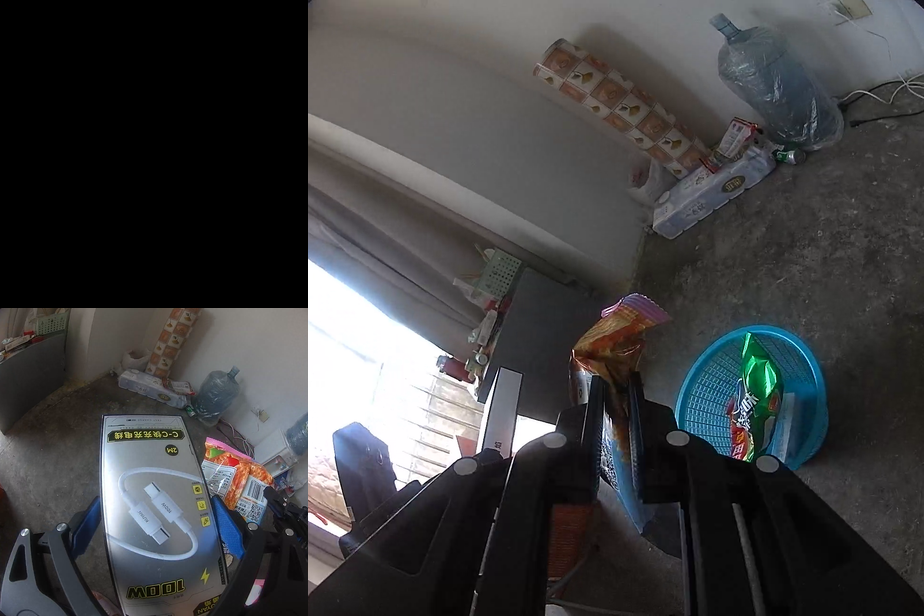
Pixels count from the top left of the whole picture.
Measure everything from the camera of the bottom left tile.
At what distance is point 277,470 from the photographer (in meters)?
0.923

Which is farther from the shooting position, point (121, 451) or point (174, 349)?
point (174, 349)

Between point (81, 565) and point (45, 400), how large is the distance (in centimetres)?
94.2

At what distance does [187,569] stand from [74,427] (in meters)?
0.791

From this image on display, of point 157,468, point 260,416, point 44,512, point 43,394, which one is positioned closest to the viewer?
point 157,468

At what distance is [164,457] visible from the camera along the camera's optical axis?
12.0 cm

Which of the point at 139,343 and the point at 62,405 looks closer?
the point at 62,405

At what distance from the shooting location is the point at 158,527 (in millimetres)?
91

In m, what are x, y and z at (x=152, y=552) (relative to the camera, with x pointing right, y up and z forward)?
(-0.001, -0.059, 0.082)

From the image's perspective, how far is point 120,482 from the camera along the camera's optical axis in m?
0.104

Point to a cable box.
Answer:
(154,497)

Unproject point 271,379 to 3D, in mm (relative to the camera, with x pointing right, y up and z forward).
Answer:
(874, 617, 690)

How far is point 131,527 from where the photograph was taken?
3.52 inches

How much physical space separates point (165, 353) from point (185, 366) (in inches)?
9.99

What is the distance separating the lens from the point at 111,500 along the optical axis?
97 mm

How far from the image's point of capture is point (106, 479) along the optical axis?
0.104m

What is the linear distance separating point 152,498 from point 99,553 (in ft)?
1.786

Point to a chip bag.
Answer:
(235, 473)

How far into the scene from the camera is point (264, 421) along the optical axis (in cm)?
94.6
